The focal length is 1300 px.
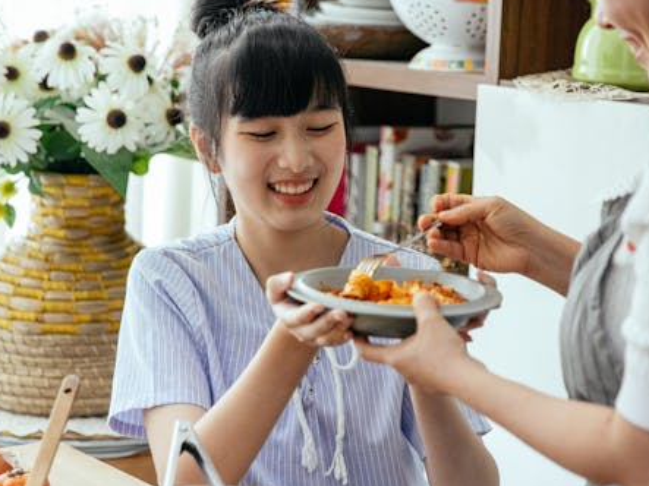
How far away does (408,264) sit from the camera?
1692 mm

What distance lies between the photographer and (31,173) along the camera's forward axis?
7.31 ft

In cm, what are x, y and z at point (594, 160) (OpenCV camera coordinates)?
(40, -12, 193)

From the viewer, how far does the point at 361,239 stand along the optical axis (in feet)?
5.68

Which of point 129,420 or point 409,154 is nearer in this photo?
point 129,420

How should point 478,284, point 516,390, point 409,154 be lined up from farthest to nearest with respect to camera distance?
1. point 409,154
2. point 478,284
3. point 516,390

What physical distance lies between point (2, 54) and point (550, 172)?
91 centimetres

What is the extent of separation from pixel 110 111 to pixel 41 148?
18 cm

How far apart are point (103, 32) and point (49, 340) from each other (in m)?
0.53

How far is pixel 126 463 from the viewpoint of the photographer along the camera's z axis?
7.06 feet

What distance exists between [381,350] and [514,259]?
0.42 metres

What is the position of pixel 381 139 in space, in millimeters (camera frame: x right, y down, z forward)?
(114, -207, 2595)

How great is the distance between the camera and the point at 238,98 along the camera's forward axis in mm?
1600

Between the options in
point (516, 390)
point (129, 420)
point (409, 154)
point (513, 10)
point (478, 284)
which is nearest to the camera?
point (516, 390)

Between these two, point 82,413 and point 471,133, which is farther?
point 471,133

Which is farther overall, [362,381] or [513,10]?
[513,10]

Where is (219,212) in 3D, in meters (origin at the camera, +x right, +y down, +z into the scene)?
(-0.20, -0.06, 2.47)

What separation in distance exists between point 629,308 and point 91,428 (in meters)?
1.32

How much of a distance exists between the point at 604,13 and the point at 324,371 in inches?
25.5

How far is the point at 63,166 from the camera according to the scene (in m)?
2.26

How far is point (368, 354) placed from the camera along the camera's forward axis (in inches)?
46.3

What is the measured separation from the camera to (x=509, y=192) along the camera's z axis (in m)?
2.08

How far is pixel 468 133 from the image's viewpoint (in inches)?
104
